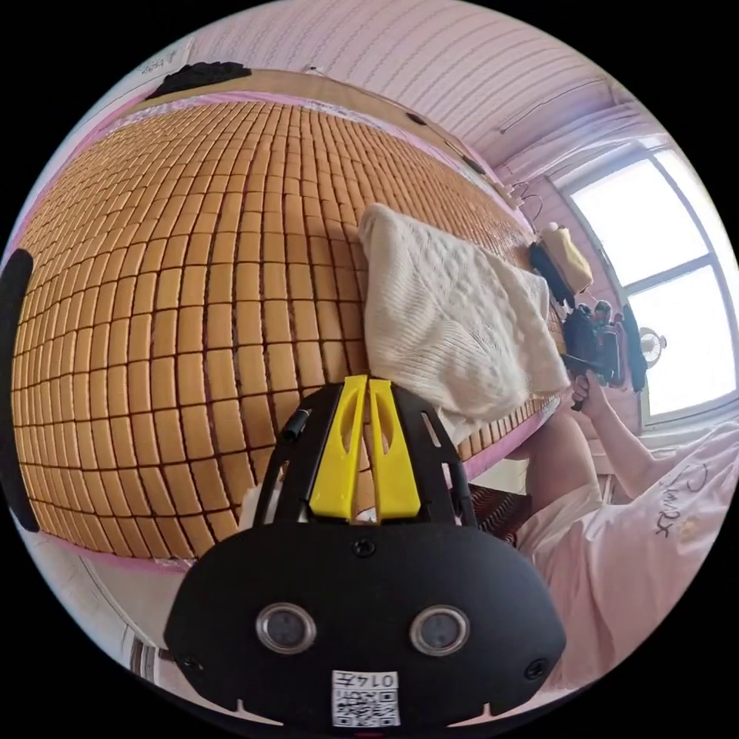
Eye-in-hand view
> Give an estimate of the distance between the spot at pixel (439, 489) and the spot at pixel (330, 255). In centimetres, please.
23.6 cm.
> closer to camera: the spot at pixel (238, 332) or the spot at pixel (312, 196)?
The spot at pixel (238, 332).
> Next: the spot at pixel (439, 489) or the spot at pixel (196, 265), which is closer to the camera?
The spot at pixel (439, 489).
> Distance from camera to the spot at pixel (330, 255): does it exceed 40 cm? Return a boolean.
False
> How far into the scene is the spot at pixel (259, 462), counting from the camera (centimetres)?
14.6 cm.
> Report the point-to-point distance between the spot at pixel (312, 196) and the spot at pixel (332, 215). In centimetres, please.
4.4 cm.
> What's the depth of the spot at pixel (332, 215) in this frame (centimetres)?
22.8 cm.
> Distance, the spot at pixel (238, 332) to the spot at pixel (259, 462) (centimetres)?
10.5 cm.
